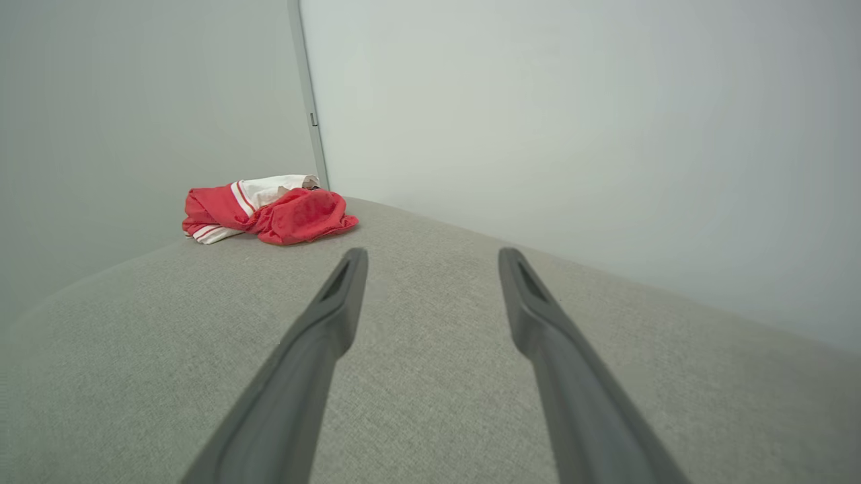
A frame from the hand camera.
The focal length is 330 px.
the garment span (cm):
24.0
